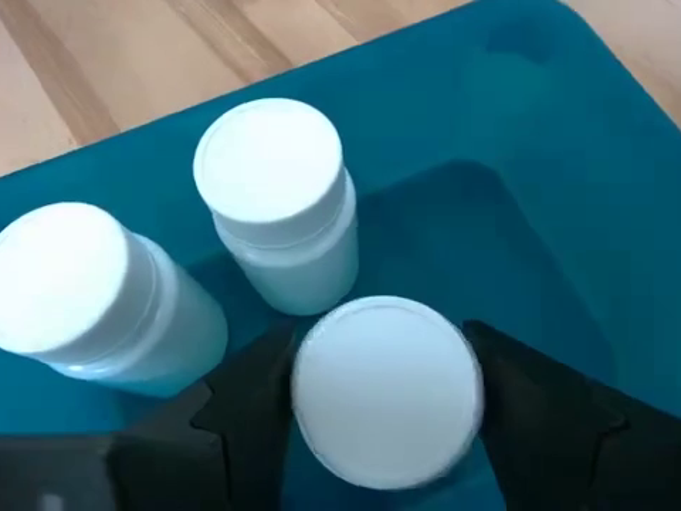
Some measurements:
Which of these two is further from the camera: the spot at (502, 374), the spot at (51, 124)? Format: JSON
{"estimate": "spot at (51, 124)"}

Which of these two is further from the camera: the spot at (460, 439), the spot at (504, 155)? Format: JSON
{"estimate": "spot at (504, 155)"}

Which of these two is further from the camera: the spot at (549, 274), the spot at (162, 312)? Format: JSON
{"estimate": "spot at (549, 274)"}

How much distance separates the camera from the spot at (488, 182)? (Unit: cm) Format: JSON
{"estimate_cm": 18.3}

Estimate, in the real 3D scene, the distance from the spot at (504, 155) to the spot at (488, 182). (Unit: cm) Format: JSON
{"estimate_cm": 1.3}

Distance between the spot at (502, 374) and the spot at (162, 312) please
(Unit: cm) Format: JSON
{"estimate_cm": 7.9}

